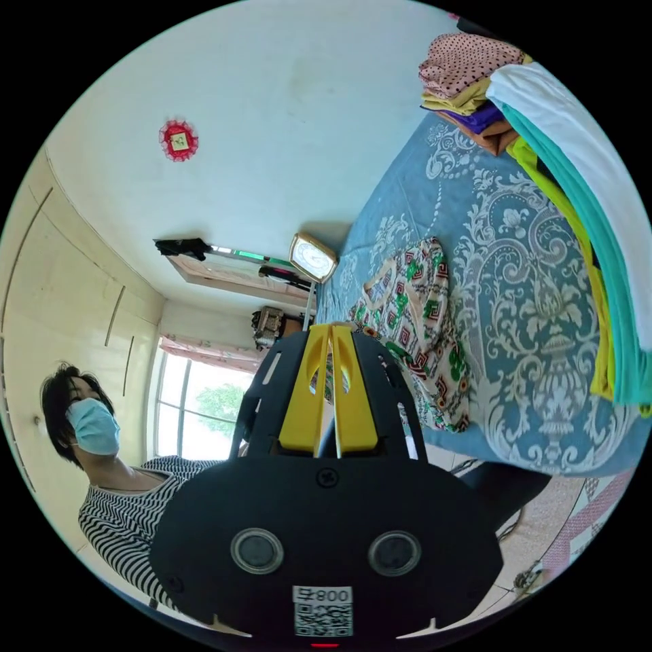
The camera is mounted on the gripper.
Find the distance between the spot at (267,220) and the spot at (390,174). Give it in m.
Answer: 0.98 metres
Find the distance between the spot at (347,253) and the spot at (378,179). Give it in m.
Answer: 0.54 metres
Find the distance between the spot at (276,258) and the spot at (274,246). Give it in m.
Answer: 0.23 metres
Estimate how far from the lens the spot at (276,258) is. Give it in m.
Answer: 1.88 metres
